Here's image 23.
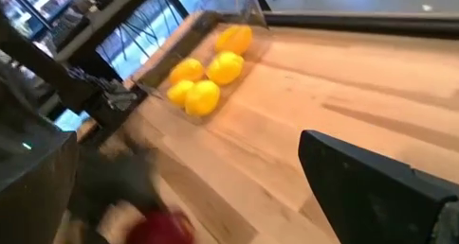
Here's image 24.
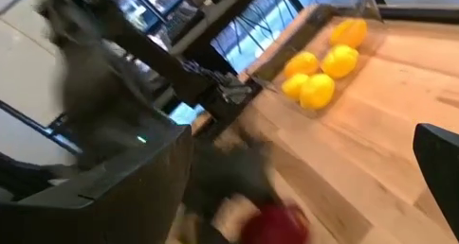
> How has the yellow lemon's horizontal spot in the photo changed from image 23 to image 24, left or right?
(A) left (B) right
B
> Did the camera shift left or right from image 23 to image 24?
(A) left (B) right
A
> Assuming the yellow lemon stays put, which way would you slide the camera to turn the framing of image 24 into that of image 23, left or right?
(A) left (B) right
B
